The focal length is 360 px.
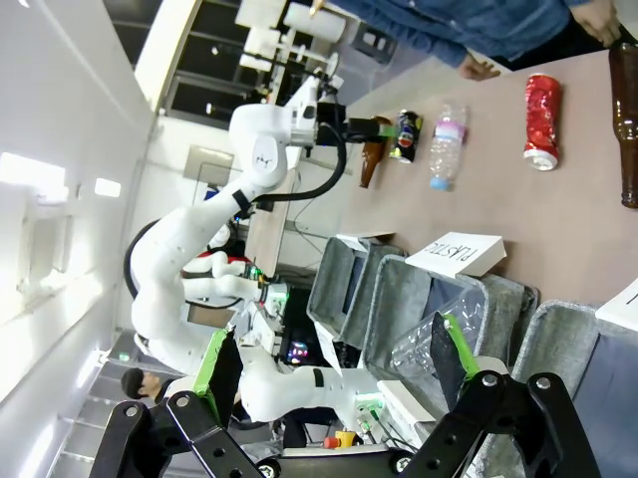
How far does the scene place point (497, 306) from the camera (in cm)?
38.2

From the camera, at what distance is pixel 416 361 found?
60.3 cm

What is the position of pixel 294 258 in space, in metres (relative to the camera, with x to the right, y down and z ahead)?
(-0.131, 0.068, 2.773)

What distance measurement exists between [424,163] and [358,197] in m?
0.340

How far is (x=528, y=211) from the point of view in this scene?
436mm

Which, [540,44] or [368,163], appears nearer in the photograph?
[540,44]

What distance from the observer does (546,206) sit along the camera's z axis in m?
0.403

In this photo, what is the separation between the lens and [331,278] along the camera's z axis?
994 mm

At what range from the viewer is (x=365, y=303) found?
0.717 metres

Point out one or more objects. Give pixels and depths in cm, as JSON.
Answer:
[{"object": "red can", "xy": [540, 122], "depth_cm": 37.9}]

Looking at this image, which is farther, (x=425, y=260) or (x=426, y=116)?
(x=426, y=116)

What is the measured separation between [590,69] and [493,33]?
0.710ft

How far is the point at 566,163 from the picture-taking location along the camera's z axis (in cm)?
37.1

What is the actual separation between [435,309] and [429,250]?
0.129 metres

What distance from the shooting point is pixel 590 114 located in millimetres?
330

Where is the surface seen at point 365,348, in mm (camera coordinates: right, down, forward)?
(104, 191, 680)

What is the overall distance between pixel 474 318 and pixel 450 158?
11.71 inches

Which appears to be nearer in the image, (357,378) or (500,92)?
(500,92)
